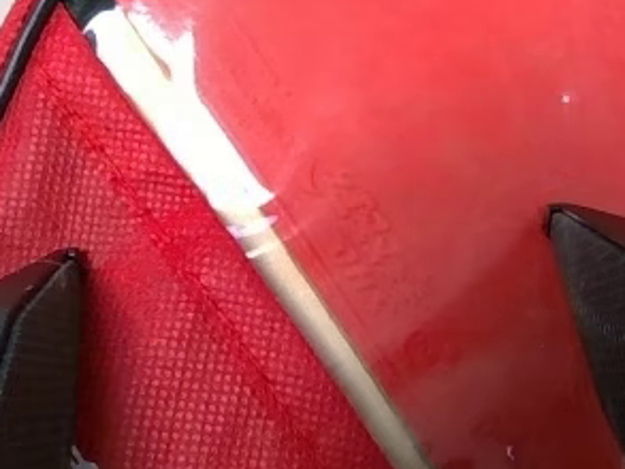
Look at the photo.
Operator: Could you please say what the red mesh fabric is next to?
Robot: A pale strip beside a smooth red surface
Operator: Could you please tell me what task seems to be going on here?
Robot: The gripper seems to be positioned around a red item with a pale strip, perhaps to grasp or move it.
Operator: Is the spot at pixel (195,340) nearer the camera than the spot at pixel (37,359), or is it the reverse?
Robot: The spot at pixel (37,359).
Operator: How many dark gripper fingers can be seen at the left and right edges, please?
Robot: Two
Operator: the spot at pixel (22,401) vs the spot at pixel (60,15), which is further away
Robot: The spot at pixel (60,15).
Operator: What is the depth value of the spot at (606,58)? No need to be exact. Spell it out.
Robot: Six inches.
